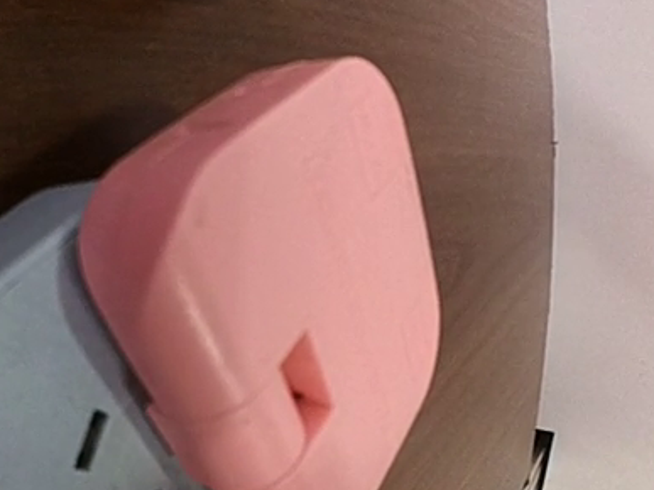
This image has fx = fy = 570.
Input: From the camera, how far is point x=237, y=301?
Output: 5.6 cm
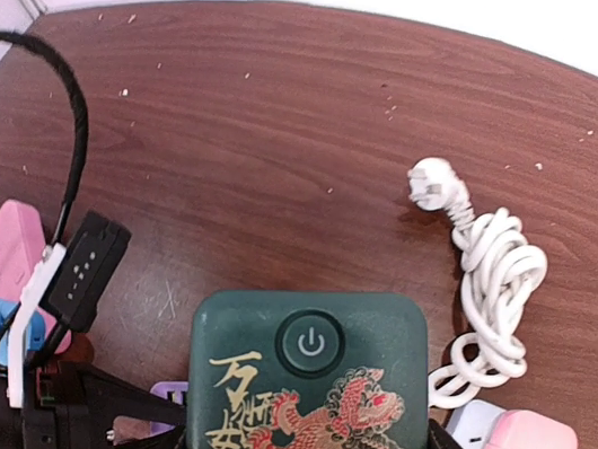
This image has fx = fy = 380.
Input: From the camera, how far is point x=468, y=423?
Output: 18.6 cm
